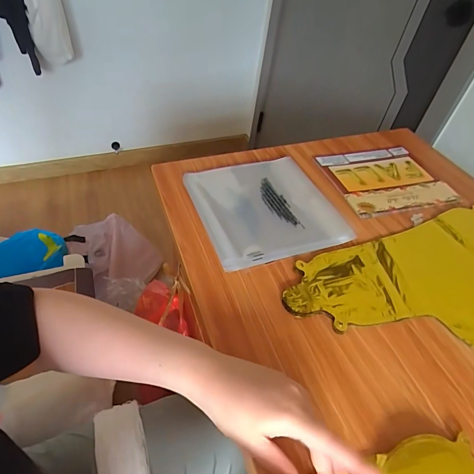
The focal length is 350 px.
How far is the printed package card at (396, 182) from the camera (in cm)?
61.4
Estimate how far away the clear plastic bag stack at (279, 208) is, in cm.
55.5
